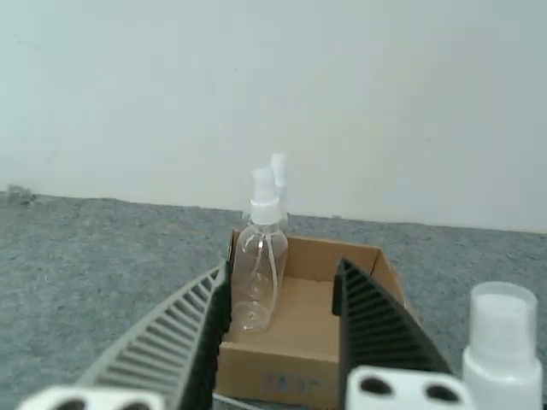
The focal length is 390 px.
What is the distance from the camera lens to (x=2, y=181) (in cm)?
63.5

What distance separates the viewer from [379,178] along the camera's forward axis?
0.621m

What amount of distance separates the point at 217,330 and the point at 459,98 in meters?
0.554

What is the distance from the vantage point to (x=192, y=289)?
11.4cm

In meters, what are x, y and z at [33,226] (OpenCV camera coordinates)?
(-0.335, 0.026, 0.542)

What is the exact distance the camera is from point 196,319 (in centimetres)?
9.8

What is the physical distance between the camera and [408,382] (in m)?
0.075

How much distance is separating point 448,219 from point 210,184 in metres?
0.405

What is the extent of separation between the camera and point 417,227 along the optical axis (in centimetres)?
64.1

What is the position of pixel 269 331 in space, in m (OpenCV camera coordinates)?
(-0.003, 0.136, 0.423)

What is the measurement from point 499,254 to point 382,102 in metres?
0.307

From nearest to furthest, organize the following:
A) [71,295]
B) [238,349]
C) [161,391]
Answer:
[161,391], [238,349], [71,295]

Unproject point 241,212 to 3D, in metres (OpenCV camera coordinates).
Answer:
(-0.052, 0.007, 0.644)

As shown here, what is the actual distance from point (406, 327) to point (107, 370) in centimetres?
6.8

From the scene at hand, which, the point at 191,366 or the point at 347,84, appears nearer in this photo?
the point at 191,366

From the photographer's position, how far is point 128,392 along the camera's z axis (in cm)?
7.3

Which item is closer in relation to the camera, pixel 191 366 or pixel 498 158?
pixel 191 366

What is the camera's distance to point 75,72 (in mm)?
541

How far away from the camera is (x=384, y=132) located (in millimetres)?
579

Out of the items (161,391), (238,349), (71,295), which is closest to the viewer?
(161,391)

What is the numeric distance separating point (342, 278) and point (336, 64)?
467 millimetres

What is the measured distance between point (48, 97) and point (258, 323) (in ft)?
1.464
